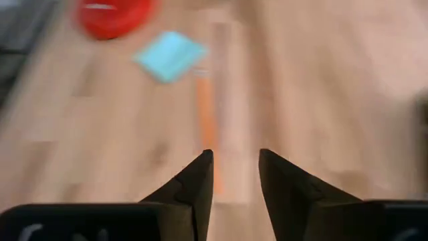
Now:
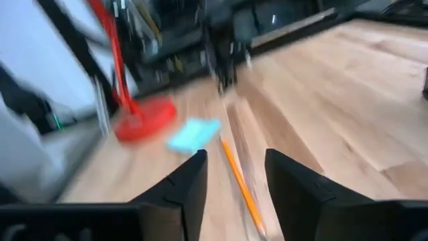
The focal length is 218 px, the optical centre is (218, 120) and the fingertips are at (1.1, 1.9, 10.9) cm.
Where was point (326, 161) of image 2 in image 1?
[297, 141]
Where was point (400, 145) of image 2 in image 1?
[368, 151]
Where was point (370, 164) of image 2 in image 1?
[334, 161]
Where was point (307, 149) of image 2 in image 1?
[287, 119]
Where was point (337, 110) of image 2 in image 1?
[334, 81]
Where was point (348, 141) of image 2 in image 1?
[327, 130]
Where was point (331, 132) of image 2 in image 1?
[316, 110]
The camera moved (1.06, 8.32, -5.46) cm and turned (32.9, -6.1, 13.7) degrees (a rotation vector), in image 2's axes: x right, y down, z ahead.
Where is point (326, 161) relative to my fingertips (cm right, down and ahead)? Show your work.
Same point in image 1: (297, 141)
Lens distortion: small
With the camera's turn undone = (297, 141) rotated by (-32.9, 6.1, -13.7) degrees = (369, 265)
Shift in y = 265 − 161 = 104 px
Pixels from centre = 265 − 120 = 145 px
Depth = (focal length × move down − pixels from centre × move ahead) ÷ shift = (218 × 8.32 − 145 × (-5.46)) ÷ 104 = (1813.76 − (-791.7)) ÷ 104 = 2605.46 ÷ 104 = 25.1 cm
Right of the camera = (x − centre x) × depth ÷ focal length = (326 − 218) × 25.1 ÷ 218 = 12.4 cm
Down from the camera = (y − centre y) × depth ÷ focal length = (161 − 120) × 25.1 ÷ 218 = 4.7 cm
From the fingertips = (right, down, depth) − fingertips = (12.4, 4.7, 25.1) − (1.1, 1.9, 10.9) = (11.3, 2.8, 14.2) cm
Between the fingers? no
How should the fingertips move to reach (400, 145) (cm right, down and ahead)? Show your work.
Same point in image 1: (368, 151)
Lens distortion: small
With the camera's turn undone = (368, 151) rotated by (-32.9, 6.1, -13.7) degrees = (473, 258)
Shift in y = 258 − 145 = 113 px
Pixels from centre = 258 − 120 = 138 px
Depth = (focal length × move down − pixels from centre × move ahead) ÷ shift = (218 × 8.32 − 138 × (-5.46)) ÷ 113 = (1813.76 − (-753.48)) ÷ 113 = 2567.24 ÷ 113 = 22.7 cm
Right of the camera ≈ 19.3 cm
Down from the camera ≈ 2.7 cm
From the fingertips = (right, down, depth) − fingertips = (19.3, 2.7, 22.7) − (1.1, 1.9, 10.9) = (18.2, 0.8, 11.8) cm
Between the fingers? no
